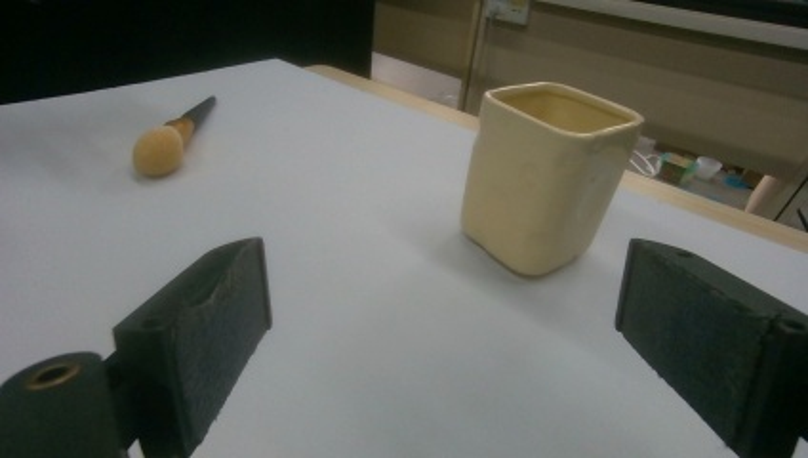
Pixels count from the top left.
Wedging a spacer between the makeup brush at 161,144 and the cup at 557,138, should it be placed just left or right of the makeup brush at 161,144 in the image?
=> right
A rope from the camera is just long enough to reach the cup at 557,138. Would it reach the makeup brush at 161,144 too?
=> no
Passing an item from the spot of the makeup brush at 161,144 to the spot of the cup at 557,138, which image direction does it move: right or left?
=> right
